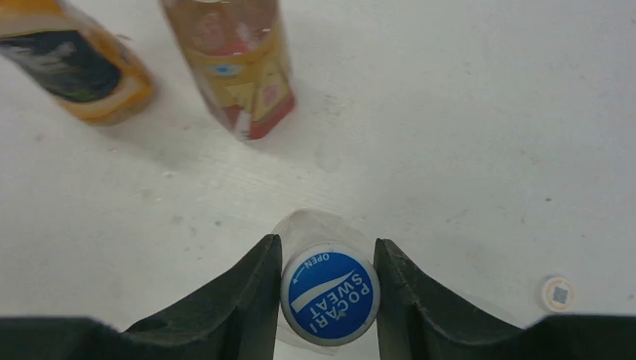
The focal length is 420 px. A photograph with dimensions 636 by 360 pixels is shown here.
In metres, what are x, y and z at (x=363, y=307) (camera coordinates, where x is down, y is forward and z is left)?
(0.037, 0.120, -0.013)

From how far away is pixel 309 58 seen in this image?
0.38 metres

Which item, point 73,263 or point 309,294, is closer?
point 309,294

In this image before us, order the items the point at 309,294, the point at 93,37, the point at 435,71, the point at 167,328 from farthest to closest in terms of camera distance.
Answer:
the point at 435,71 > the point at 93,37 > the point at 309,294 > the point at 167,328

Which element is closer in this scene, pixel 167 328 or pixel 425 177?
pixel 167 328

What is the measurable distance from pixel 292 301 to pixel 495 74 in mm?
336

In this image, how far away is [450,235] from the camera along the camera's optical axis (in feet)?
1.15

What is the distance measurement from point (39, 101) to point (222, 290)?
1.177 feet

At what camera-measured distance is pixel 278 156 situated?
362 mm

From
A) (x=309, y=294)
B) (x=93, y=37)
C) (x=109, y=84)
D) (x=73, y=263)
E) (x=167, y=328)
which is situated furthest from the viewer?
(x=73, y=263)

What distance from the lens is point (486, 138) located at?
14.47 inches

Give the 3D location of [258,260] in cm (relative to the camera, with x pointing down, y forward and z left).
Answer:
(2.2, 11.6, 1.6)

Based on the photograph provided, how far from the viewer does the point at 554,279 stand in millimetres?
345

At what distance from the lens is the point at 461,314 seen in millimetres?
78

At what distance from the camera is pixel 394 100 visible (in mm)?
373

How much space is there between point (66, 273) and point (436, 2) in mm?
395

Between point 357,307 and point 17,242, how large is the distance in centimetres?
33.9

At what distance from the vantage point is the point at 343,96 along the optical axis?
0.37 meters

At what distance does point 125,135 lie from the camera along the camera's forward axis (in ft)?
1.19

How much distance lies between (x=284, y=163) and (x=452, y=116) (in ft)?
0.50

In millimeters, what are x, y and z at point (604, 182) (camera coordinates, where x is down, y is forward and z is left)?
(3, 362, -254)

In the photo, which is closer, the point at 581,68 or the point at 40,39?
the point at 40,39

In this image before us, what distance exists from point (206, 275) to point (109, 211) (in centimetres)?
9.6
